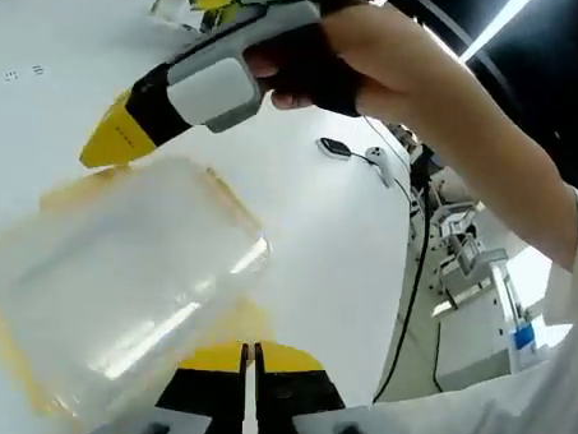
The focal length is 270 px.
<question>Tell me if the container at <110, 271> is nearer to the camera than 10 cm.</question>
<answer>no</answer>
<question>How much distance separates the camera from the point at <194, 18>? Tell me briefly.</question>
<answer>Depth: 66.4 cm.</answer>
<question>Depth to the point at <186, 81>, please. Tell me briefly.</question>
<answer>Roughly 8.0 cm from the viewpoint.</answer>
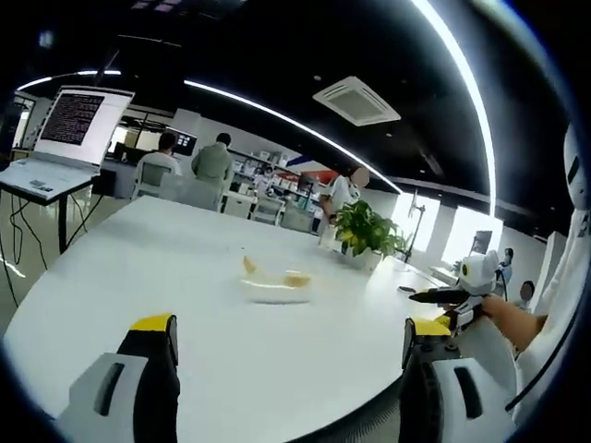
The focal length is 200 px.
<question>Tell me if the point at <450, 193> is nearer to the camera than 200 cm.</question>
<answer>no</answer>
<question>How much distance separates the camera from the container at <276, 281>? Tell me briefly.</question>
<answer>Depth: 38.3 cm.</answer>
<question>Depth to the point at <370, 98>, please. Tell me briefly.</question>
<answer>Roughly 205.4 cm from the viewpoint.</answer>
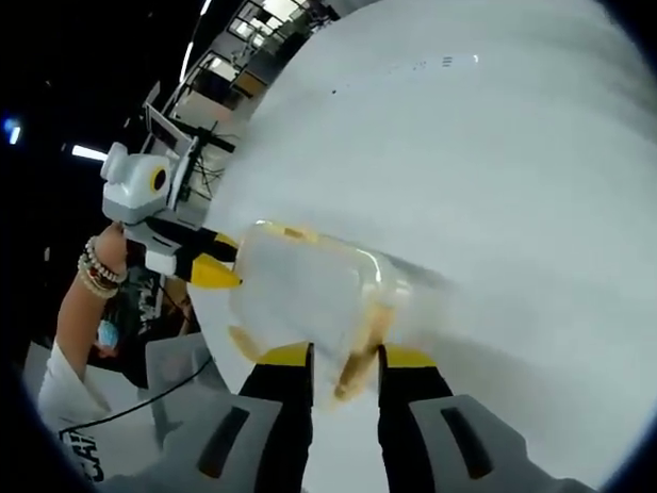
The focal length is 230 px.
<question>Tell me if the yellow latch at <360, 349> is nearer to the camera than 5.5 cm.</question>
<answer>no</answer>
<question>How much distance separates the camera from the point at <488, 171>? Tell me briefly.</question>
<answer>Depth: 14.4 cm.</answer>
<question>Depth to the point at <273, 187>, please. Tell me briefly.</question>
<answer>Roughly 38.2 cm from the viewpoint.</answer>
